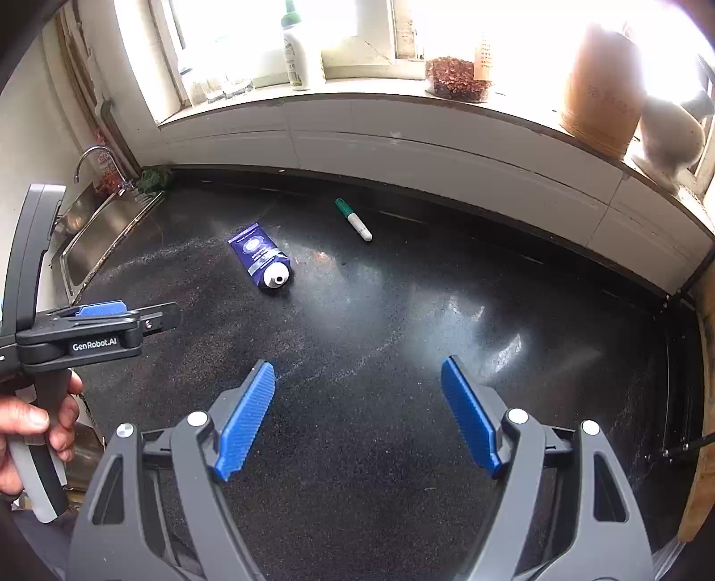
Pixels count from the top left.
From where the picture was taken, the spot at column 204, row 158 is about 49.1 centimeters away.
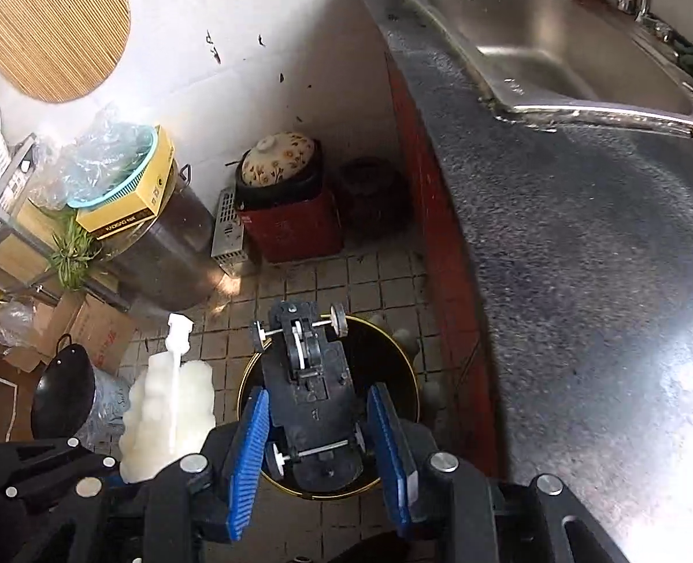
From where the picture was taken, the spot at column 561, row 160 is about 20.8 centimeters away.
